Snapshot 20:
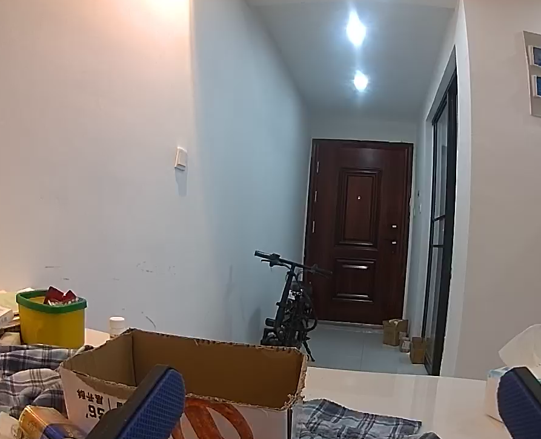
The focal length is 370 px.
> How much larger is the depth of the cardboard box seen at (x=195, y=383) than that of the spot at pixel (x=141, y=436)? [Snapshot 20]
298 mm
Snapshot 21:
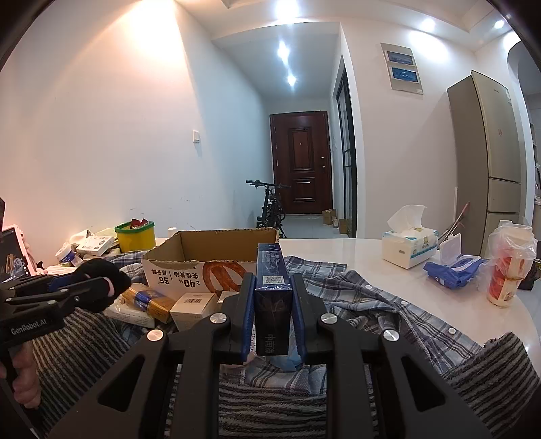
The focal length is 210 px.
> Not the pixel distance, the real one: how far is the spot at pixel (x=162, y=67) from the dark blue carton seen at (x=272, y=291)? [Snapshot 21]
1480 mm
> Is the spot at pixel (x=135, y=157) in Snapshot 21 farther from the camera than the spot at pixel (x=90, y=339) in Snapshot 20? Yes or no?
yes
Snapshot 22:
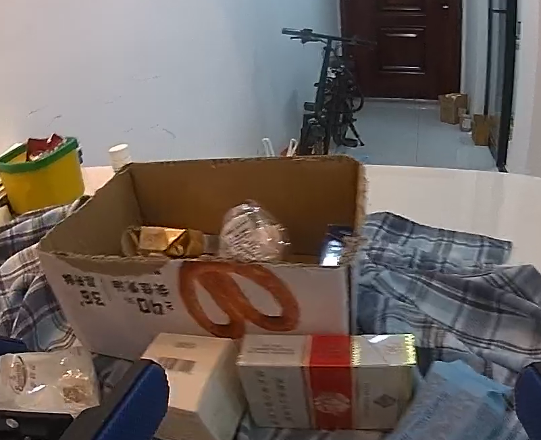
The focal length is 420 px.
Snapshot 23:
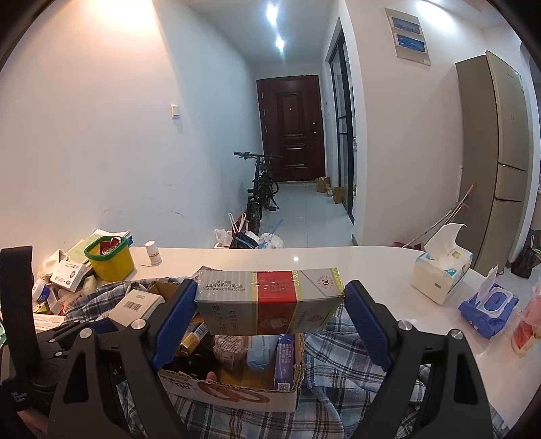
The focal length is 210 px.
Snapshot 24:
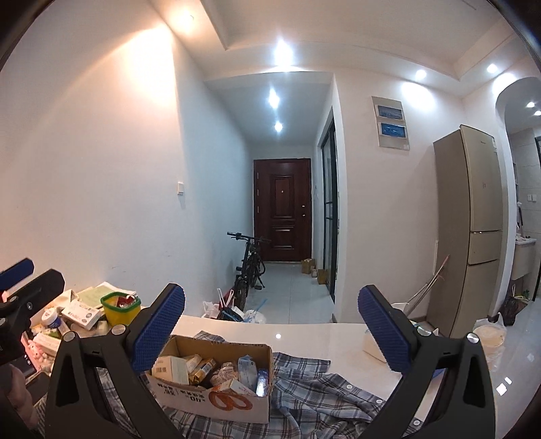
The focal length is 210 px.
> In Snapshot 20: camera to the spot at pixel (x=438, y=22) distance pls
1981 mm
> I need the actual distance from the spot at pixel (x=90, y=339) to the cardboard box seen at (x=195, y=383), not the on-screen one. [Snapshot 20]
397 mm
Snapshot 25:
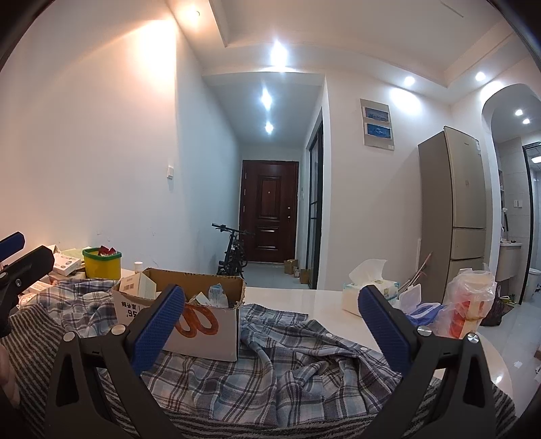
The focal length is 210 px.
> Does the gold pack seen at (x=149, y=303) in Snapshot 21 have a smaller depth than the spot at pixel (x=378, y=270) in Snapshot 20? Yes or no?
yes
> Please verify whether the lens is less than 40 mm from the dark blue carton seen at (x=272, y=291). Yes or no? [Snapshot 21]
no
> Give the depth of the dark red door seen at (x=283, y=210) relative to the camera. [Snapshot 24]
4301 mm
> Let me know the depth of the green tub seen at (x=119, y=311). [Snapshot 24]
451 mm
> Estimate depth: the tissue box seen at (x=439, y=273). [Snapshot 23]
265 mm
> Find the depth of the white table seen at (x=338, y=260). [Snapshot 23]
448 mm
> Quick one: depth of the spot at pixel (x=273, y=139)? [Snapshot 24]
3736 mm
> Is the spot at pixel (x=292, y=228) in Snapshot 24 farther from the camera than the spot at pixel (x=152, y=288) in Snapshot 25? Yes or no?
yes
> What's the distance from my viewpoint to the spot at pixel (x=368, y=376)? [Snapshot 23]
189 mm
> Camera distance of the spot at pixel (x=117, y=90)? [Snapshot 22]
1111 mm
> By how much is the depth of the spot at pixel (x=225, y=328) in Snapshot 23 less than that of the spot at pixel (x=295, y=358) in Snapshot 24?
307 mm
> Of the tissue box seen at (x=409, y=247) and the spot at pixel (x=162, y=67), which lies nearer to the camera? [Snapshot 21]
the tissue box seen at (x=409, y=247)
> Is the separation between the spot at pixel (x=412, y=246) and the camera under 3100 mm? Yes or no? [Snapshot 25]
yes
